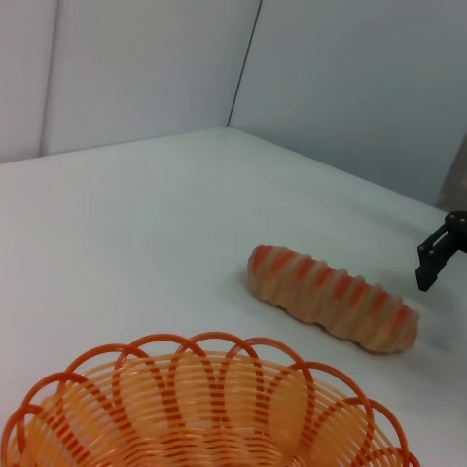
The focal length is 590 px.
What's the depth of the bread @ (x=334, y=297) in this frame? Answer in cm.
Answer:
Roughly 44.4 centimetres.
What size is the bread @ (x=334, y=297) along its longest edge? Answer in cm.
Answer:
Around 14.0 centimetres long.
